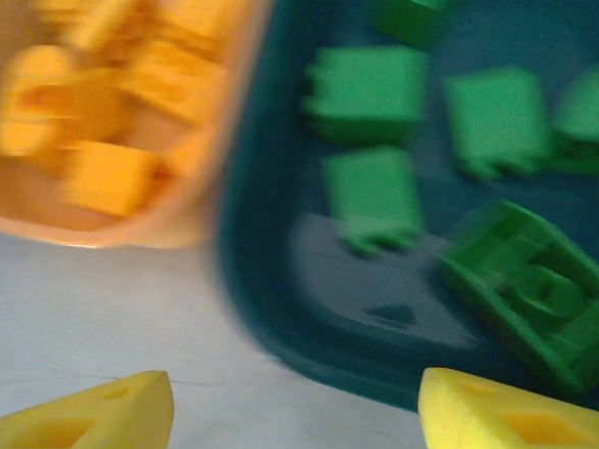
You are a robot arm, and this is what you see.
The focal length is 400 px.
Swinging the camera right or left would put the green brick seen at (500, 125) farther from the centre of view. Which is it? left
If you cut the photo vertically between the yellow brick seen at (110, 178) and the green brick seen at (500, 125), would the green brick seen at (500, 125) be on the left-hand piece? no
Would sliding the green lego seen at (369, 181) rightward in the image start closing the horizontal gap to the yellow brick seen at (110, 178)? no
